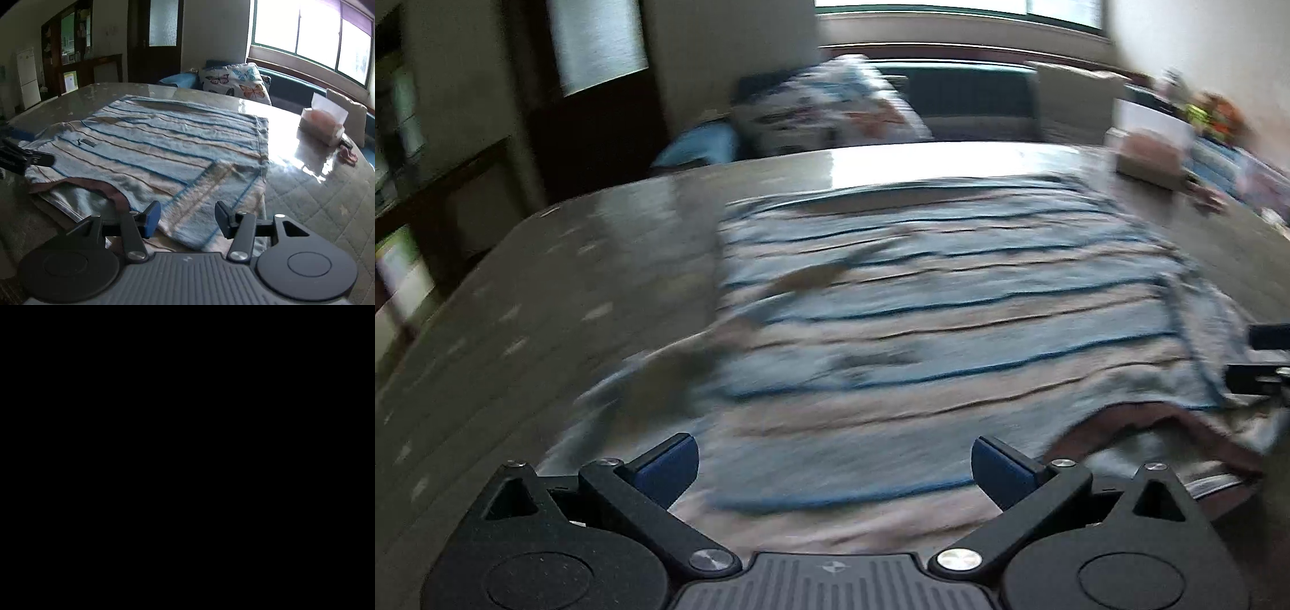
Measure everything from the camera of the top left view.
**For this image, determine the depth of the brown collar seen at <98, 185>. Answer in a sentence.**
The camera is separated from the brown collar seen at <98, 185> by 8.0 inches.

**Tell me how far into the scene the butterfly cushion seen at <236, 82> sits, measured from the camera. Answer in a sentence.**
The z-distance from the camera to the butterfly cushion seen at <236, 82> is 55.7 inches.

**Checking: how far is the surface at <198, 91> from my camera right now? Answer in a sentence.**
The depth of the surface at <198, 91> is 23.7 inches.

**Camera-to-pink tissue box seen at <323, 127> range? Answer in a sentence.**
From where the picture was taken, the pink tissue box seen at <323, 127> is about 13.8 inches away.

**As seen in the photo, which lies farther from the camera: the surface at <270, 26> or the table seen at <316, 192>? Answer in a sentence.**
Between the surface at <270, 26> and the table seen at <316, 192>, the more distant from the lens is the surface at <270, 26>.

